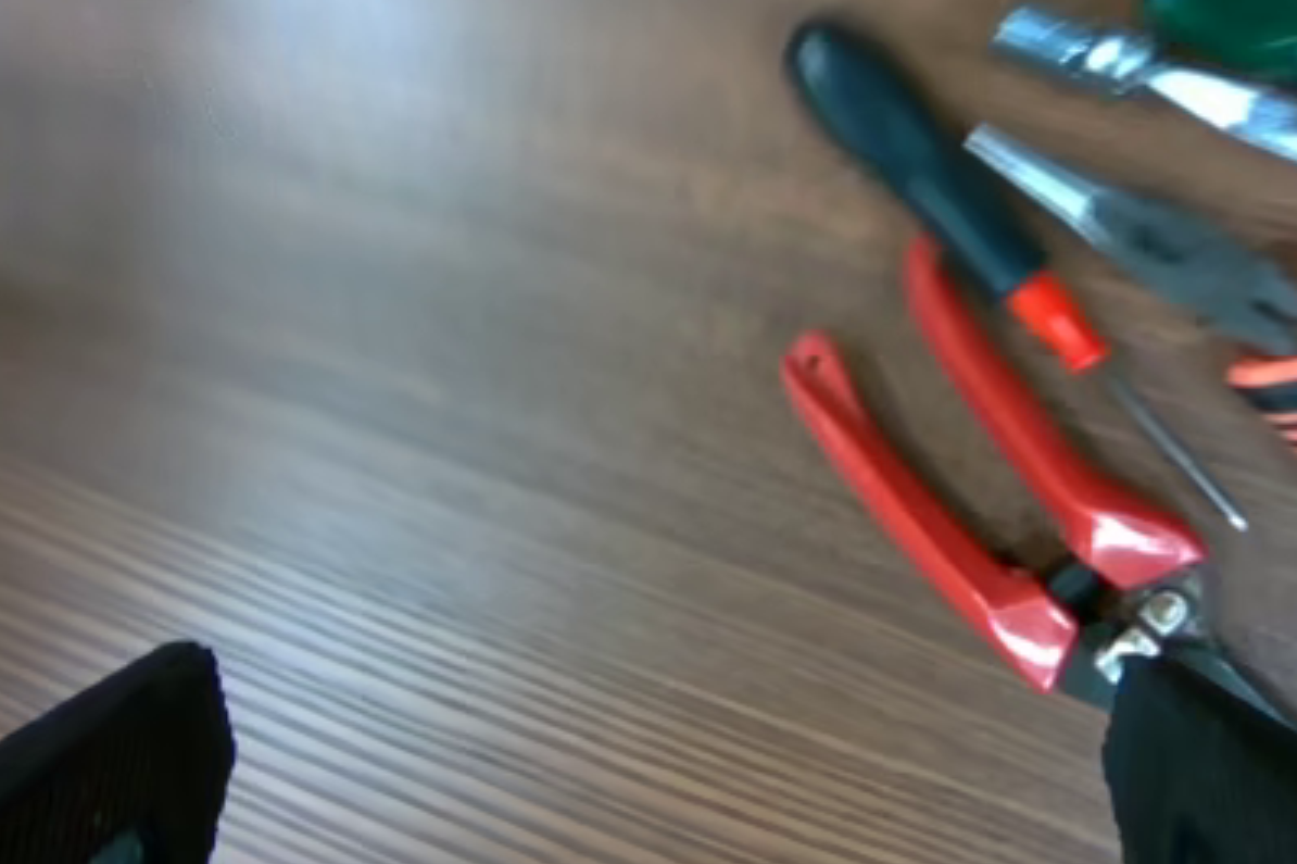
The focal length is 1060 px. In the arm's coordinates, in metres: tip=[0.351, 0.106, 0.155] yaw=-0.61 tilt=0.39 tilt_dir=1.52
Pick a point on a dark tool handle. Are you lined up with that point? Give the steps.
Dark tool handle: pixel (1295, 392)
Going straight down, the gripper lands at: (814, 397)
Error right in the picture ≈ 0.099 m
Error up in the picture ≈ 0.006 m
Picture right, in the arm's axes = (cos(yaw), sin(yaw)) = (cos(-0.61), sin(-0.61)) = (0.820, -0.573)
Picture up, in the arm's axes = (-sin(yaw), cos(yaw)) = (0.573, 0.820)
Move = error right * picture right + error up * picture up = 0.099 * (0.820, -0.573) + 0.006 * (0.573, 0.820) = (0.085, -0.052) m
Target = tip + move = (0.351, 0.106) + (0.085, -0.052) = (0.436, 0.054) m
Length of the move = sqrt(0.085^2 + (-0.052)^2) = 0.100 m
Lined up (within 0.02 m)? 0.100 >= 0.02, so no
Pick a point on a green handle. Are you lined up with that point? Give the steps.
Green handle: pixel (1230, 11)
Going straight down, the gripper lands at: (814, 397)
Error right in the picture ≈ 0.084 m
Error up in the picture ≈ 0.084 m
Picture right, in the arm's axes = (cos(yaw), sin(yaw)) = (cos(-0.61), sin(-0.61)) = (0.820, -0.573)
Picture up, in the arm's axes = (-sin(yaw), cos(yaw)) = (0.573, 0.820)
Move = error right * picture right + error up * picture up = 0.084 * (0.820, -0.573) + 0.084 * (0.573, 0.820) = (0.117, 0.021) m
Target = tip + move = (0.351, 0.106) + (0.117, 0.021) = (0.468, 0.127) m
Length of the move = sqrt(0.117^2 + 0.021^2) = 0.119 m
Lined up (within 0.02 m)? 0.119 >= 0.02, so no
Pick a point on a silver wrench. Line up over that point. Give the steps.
Silver wrench: pixel (1106, 57)
Going straight down, the gripper lands at: (814, 397)
Error right in the picture ≈ 0.061 m
Error up in the picture ≈ 0.077 m
Picture right, in the arm's axes = (cos(yaw), sin(yaw)) = (cos(-0.61), sin(-0.61)) = (0.820, -0.573)
Picture up, in the arm's axes = (-sin(yaw), cos(yaw)) = (0.573, 0.820)
Move = error right * picture right + error up * picture up = 0.061 * (0.820, -0.573) + 0.077 * (0.573, 0.820) = (0.094, 0.028) m
Target = tip + move = (0.351, 0.106) + (0.094, 0.028) = (0.445, 0.134) m
Length of the move = sqrt(0.094^2 + 0.028^2) = 0.098 m
Lined up already (within 0.02 m)? 0.098 >= 0.02, so no
